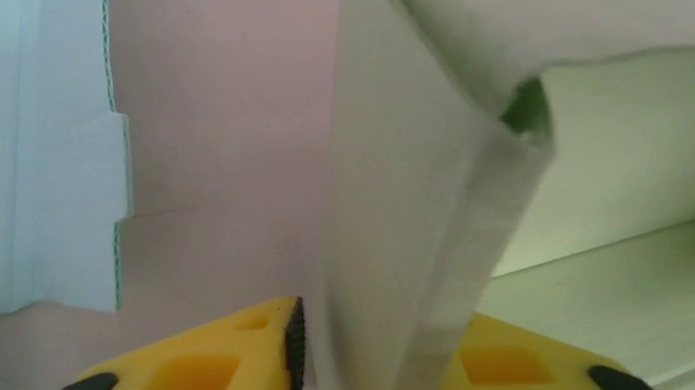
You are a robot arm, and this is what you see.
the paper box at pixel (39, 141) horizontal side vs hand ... Left.
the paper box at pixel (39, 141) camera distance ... 11 centimetres.
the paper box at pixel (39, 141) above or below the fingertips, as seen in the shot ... Above.
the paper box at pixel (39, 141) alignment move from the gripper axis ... 7 centimetres to the left, 2 centimetres up.
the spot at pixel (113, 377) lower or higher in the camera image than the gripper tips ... Lower.
